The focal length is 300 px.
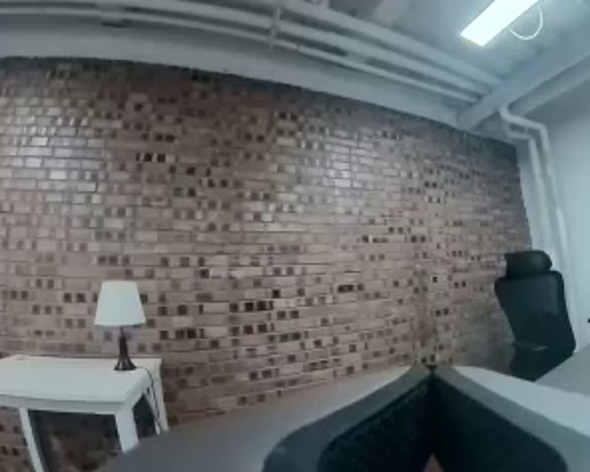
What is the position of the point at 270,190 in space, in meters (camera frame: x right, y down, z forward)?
(-0.151, -0.267, 1.863)

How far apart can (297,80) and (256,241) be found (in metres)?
1.14

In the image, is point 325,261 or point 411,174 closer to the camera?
point 325,261

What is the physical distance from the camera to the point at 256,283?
1.75m

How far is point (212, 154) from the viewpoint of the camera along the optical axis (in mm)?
1828

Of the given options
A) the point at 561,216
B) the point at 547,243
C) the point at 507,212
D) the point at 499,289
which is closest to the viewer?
the point at 499,289

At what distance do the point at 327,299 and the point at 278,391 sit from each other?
23.13 inches

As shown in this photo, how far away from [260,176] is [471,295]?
1760 mm

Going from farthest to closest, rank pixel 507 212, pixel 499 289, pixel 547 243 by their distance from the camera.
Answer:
pixel 507 212, pixel 547 243, pixel 499 289

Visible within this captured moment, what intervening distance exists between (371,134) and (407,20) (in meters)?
0.96

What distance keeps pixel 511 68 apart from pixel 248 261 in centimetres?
282.4

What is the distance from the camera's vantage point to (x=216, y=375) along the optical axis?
1628 millimetres

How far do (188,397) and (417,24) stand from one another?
2.87 m

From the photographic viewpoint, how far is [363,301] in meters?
1.86

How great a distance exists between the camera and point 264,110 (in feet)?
6.38

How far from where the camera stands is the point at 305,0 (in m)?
1.68

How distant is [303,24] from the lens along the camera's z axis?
1.68m

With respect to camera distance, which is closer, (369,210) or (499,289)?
(499,289)

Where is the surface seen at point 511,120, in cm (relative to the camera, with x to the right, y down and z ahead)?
(164.2, -95.6, 185.6)

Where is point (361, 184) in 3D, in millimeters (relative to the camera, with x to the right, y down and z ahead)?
(431, -350, 1997)

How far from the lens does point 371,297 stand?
187.5cm

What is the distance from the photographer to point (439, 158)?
219.6 centimetres
